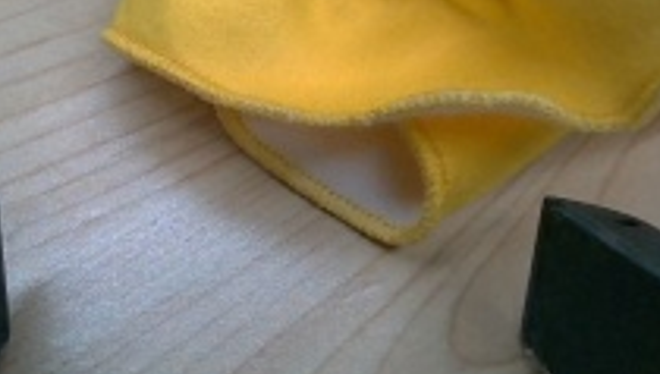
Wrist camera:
In this picture, how far from the camera is the spot at pixel [331, 284]? (in mm) No need to be exact. Just the number.
108
In this picture, how far from the camera is the spot at pixel [601, 121]? (in mm) No need to be exact. Just the number.
94
In this picture, how far from the camera is the yellow ruffle at [463, 23]? (in mm) No need to be exact. Just the number.
112
In this picture, how far from the camera is the spot at pixel [469, 353]? (in mm) No need to be exact. Just the number.
108
